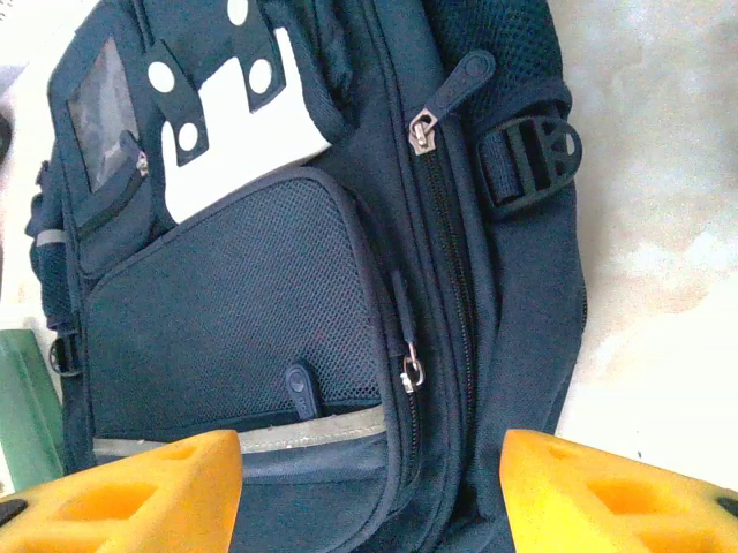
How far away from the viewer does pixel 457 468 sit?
157 mm

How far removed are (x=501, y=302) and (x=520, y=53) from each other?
8.5cm

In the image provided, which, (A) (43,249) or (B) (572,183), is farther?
(A) (43,249)

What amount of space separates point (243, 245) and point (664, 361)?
0.588ft

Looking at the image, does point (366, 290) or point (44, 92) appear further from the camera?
point (44, 92)

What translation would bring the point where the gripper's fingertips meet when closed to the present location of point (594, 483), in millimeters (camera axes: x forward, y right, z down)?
(-23, 34, -4)

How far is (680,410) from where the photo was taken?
169 millimetres

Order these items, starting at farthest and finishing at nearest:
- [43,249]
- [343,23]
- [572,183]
1. [43,249]
2. [343,23]
3. [572,183]

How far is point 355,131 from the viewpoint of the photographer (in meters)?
0.183

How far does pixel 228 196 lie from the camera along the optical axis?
20.9cm

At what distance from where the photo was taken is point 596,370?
18.6cm

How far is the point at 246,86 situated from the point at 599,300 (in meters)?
0.182

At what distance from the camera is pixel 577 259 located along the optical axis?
0.505ft

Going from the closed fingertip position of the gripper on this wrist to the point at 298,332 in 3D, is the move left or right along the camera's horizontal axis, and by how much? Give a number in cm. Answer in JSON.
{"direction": "left", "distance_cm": 3.0}

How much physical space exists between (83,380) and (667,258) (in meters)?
0.340

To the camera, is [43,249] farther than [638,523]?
Yes

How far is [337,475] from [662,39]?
0.709ft

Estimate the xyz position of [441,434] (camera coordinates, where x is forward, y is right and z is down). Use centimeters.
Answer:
(15.9, 2.5, 5.4)

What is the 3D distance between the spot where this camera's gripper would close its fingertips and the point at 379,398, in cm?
6.9

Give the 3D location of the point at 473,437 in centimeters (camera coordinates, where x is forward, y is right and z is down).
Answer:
(15.9, 3.7, 5.5)

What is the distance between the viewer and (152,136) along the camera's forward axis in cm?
26.7

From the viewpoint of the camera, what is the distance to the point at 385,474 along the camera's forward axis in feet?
0.528

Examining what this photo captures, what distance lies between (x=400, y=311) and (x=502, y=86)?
0.282 feet

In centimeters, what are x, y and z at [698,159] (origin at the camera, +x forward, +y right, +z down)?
(17.2, 12.6, -4.7)

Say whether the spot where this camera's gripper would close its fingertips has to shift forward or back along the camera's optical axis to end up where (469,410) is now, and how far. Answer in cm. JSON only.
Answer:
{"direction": "forward", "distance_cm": 6.6}

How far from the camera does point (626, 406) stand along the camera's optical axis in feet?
0.587

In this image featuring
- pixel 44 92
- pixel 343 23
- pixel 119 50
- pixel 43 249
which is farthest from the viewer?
pixel 44 92
